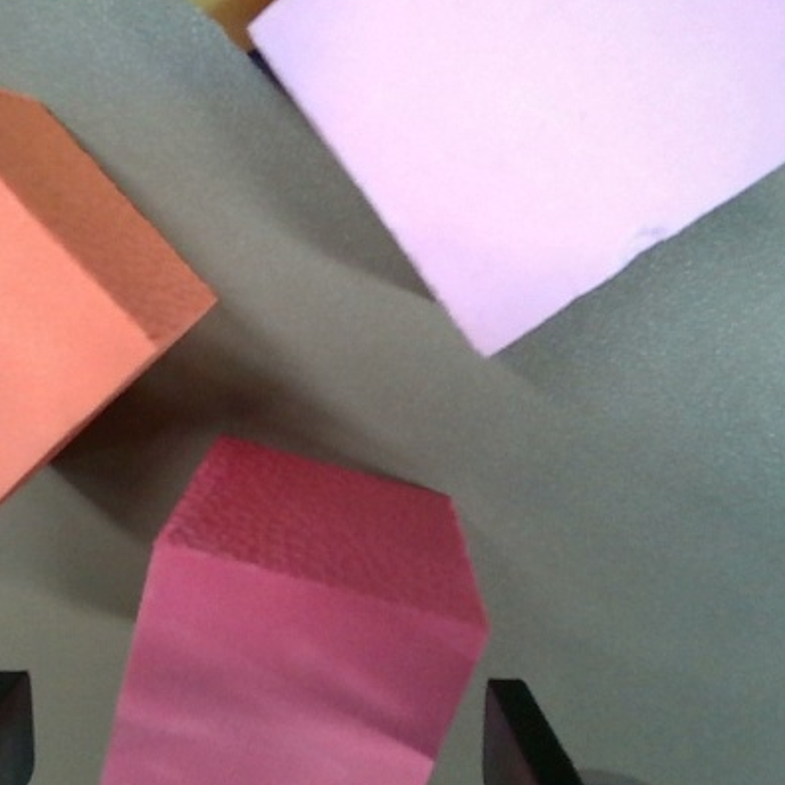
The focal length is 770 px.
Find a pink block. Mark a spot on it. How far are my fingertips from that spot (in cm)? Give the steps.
Where the fingertips would meet: at (259, 717), depth ≈ 16.4 cm
Pink block: at (312, 635), depth ≈ 13.4 cm
Forward = object depth − fingertip depth = 13.4 − 16.4 = -3.0 cm
Right of the fingertips ≈ 1.1 cm
Down from the fingertips ≈ -2.6 cm
Distance = √(forward² + right² + down²) = √((-3.0)² + 1.1² + (-2.6)²) = 4.1 cm
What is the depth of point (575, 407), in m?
0.181
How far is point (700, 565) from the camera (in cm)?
19.1
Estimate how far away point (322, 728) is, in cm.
13.9
